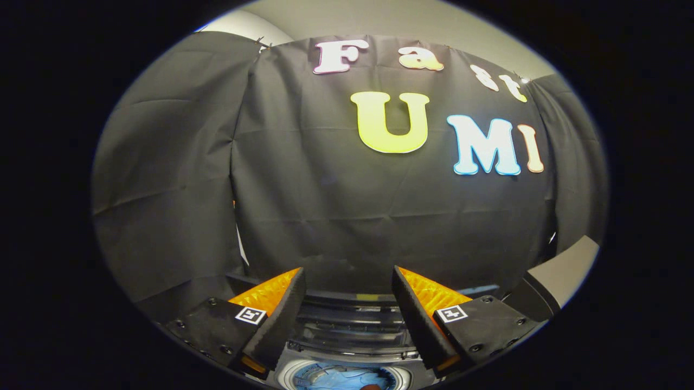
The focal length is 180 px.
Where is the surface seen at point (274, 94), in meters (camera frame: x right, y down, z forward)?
(-0.327, -0.516, 0.552)

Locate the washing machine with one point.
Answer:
[352, 346]

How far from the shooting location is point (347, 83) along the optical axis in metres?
0.595

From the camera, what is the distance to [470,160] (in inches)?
23.60

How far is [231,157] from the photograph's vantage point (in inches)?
21.00

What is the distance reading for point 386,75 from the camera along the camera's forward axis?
0.581m

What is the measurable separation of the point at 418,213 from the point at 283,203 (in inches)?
20.35

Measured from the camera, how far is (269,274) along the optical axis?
2.096 feet

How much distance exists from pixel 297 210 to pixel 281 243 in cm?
16.3

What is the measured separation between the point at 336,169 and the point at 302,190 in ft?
0.501

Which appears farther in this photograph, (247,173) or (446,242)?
(446,242)

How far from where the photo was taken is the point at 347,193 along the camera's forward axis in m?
0.654

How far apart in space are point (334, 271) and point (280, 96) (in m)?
0.874

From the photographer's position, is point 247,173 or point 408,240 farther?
point 408,240

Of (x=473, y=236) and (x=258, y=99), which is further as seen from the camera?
(x=473, y=236)

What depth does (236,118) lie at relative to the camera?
0.522 m

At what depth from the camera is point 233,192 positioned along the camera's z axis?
21.65 inches

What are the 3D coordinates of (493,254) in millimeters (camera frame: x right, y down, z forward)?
(683, 293, 623)

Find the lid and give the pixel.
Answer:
(355, 311)
